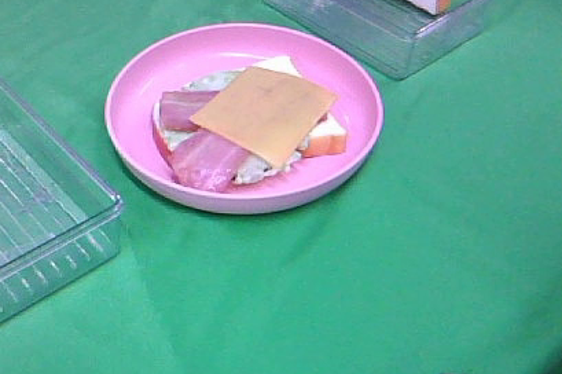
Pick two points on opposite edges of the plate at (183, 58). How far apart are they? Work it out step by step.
Actual size ≈ 20.8 cm
Edges: (106, 118), (382, 118)
Size in pixels = 382 - 106 = 276 px
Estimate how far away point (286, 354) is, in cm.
41.2
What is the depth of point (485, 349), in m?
0.41
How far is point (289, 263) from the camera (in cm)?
45.7
